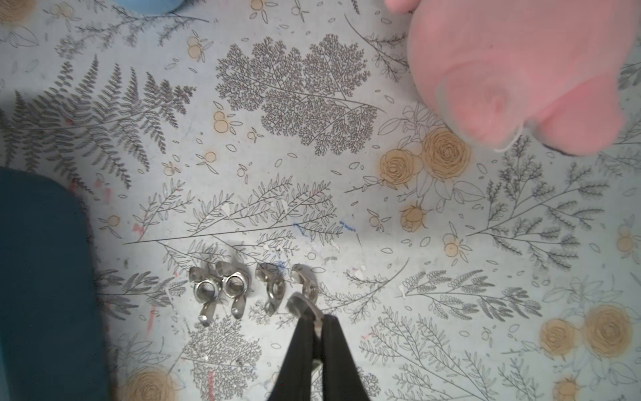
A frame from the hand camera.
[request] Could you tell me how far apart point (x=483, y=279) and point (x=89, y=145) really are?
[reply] About 322 millimetres.
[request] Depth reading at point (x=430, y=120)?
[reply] Somewhere near 178 millimetres.
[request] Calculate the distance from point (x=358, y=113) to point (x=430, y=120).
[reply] Roughly 57 millimetres.
